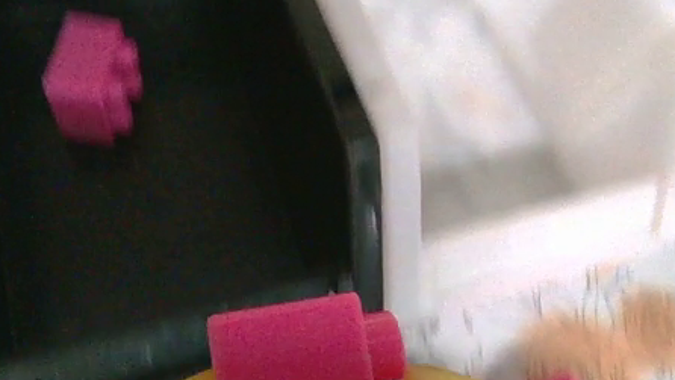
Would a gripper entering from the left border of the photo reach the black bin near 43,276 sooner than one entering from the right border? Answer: Yes
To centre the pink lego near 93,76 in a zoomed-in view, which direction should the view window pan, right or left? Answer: Left
